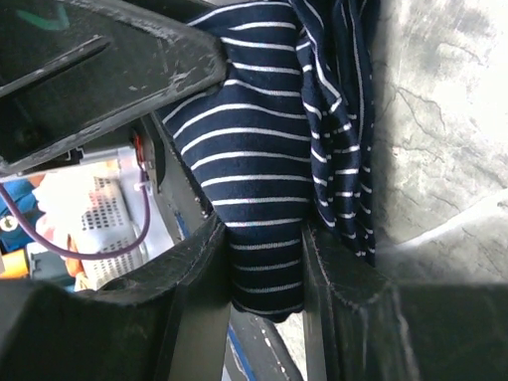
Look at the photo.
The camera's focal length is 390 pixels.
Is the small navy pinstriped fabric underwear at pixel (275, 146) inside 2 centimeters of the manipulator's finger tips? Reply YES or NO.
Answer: NO.
